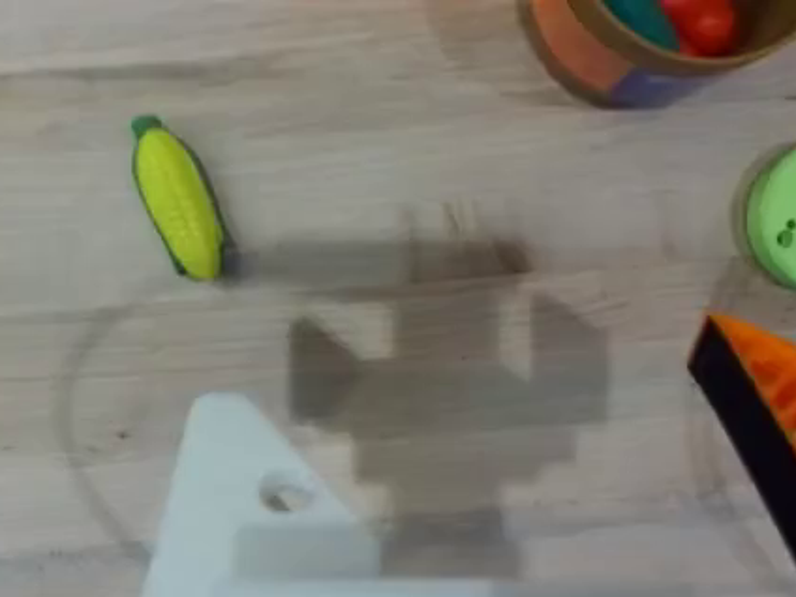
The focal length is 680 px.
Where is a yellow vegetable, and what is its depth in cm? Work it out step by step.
Position in the image: (177, 196)
Edges: (141, 116), (212, 278)
Size in pixels = sqrt((212 - 141)^2 + (278 - 116)^2) = 177 px
True size: about 10.2 cm
Depth = focal length * true size / size in pixels = 680 * 10.2 / 177 = 39.2 cm
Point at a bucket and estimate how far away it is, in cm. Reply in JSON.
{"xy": [607, 64], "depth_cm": 37.2}
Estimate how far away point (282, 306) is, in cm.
41.2
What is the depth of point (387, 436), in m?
0.408
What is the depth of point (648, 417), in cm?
41.6
